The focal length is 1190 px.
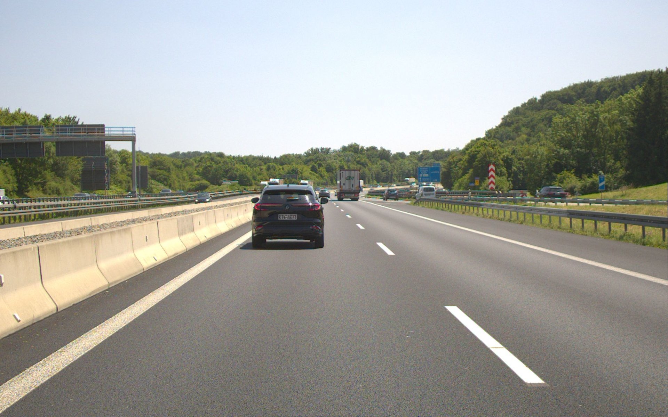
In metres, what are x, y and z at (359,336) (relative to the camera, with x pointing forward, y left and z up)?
(12.15, -0.28, -1.34)

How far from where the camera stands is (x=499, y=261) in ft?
79.4

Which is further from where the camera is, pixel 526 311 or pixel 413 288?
pixel 413 288

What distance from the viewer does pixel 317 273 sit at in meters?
20.6

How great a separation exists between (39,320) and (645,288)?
944 centimetres

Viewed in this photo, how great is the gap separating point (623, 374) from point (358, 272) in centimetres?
1127

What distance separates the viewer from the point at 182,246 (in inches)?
1027

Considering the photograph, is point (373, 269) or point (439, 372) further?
point (373, 269)

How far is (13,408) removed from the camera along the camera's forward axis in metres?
8.07

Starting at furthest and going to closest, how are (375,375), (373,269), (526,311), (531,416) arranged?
(373,269), (526,311), (375,375), (531,416)

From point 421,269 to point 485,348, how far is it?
1074cm

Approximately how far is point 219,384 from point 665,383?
3.55 metres

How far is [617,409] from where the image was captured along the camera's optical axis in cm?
811

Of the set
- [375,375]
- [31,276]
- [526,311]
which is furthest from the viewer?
[526,311]

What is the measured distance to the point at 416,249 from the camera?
28.4m

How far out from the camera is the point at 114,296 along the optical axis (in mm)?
16242

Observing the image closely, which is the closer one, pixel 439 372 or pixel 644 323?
pixel 439 372

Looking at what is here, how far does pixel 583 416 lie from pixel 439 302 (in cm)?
763

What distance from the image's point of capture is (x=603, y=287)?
18.0 m

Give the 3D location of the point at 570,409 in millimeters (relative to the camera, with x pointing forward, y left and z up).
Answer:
(8177, -1634, -1401)

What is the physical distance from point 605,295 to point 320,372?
314 inches

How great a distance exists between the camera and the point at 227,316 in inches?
545

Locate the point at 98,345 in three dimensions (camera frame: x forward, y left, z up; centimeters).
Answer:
(1128, 221, -133)
